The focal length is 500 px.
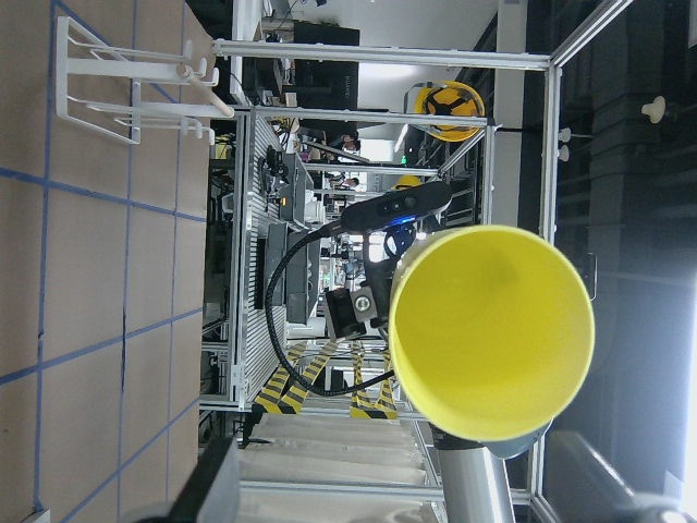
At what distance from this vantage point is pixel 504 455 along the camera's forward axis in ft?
1.510

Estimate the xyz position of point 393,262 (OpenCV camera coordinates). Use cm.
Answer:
(3.0, -0.1, 35.3)

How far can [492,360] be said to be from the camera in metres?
0.283

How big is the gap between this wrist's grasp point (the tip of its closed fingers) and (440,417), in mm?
96

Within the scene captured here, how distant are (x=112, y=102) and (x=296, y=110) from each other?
125.8cm

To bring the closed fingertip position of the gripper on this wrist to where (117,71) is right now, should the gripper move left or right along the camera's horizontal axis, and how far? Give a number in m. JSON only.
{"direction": "left", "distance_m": 0.328}

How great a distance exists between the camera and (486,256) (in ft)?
0.916

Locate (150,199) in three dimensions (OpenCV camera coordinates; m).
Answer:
(-0.393, -0.125, 0.989)

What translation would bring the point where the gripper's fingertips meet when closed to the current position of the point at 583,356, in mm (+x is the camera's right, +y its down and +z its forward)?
(98, -13, 79)

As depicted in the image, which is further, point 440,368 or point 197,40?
point 197,40

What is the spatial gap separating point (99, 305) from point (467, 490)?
24.18 inches

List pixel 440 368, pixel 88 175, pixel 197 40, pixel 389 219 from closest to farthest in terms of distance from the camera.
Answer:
pixel 440 368
pixel 389 219
pixel 88 175
pixel 197 40

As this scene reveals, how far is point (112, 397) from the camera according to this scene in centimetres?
86.5

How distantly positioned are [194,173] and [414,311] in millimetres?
1062

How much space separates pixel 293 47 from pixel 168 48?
1.521ft

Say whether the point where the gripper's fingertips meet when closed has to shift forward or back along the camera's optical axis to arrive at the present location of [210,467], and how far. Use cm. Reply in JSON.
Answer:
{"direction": "back", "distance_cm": 3.4}

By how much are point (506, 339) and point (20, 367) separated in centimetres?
60.0

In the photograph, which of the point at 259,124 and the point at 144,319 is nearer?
the point at 144,319

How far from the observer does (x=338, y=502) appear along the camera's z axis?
84.65 inches

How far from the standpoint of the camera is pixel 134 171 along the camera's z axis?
2.985 ft

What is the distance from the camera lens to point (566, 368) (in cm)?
24.7

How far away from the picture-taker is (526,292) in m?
0.274

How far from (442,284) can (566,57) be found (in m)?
1.199

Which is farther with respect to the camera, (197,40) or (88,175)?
(197,40)

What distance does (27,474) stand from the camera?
0.638 meters

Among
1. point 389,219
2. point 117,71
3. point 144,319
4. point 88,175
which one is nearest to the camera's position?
point 389,219

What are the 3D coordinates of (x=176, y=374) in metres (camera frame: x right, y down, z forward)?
(-0.412, 0.261, 1.192)
